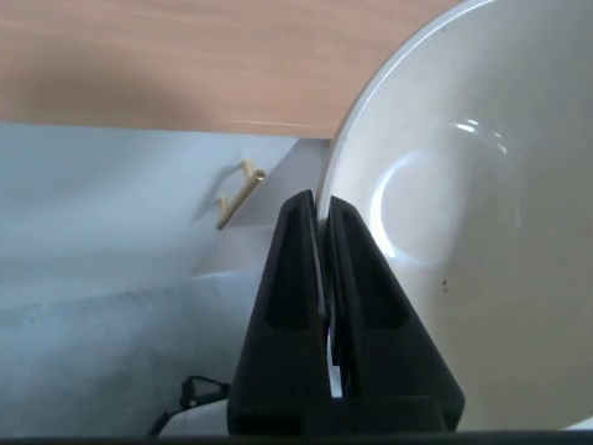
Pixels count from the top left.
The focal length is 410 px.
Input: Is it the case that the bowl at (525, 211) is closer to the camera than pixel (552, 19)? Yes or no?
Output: No.
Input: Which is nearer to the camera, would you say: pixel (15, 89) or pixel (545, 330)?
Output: Pixel (545, 330).
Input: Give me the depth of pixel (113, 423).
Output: 836 mm, roughly.
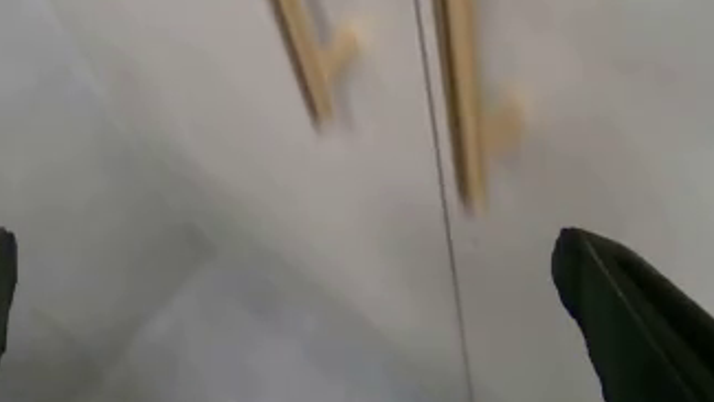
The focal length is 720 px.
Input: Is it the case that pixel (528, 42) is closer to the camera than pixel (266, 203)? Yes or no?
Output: Yes.
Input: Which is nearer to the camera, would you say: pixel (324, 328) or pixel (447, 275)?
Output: Pixel (447, 275).
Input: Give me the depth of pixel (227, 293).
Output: 945 mm, roughly.
